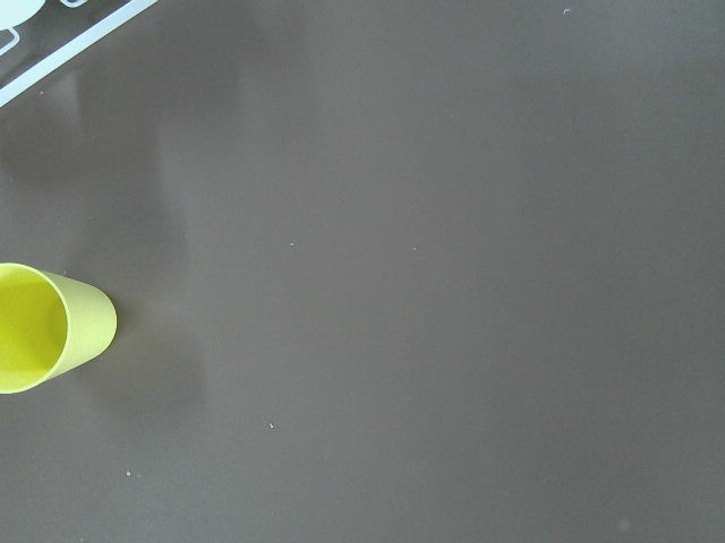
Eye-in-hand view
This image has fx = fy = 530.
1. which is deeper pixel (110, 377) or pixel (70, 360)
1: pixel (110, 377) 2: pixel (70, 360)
1
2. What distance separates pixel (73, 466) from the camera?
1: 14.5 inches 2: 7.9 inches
1
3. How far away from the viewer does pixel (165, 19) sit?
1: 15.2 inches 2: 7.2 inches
1
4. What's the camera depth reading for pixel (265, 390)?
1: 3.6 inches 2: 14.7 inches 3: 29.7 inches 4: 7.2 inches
2
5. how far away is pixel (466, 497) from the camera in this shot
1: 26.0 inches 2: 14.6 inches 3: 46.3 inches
2
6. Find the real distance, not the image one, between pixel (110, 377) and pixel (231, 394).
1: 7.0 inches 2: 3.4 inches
2
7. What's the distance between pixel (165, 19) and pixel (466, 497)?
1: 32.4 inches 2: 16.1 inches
2
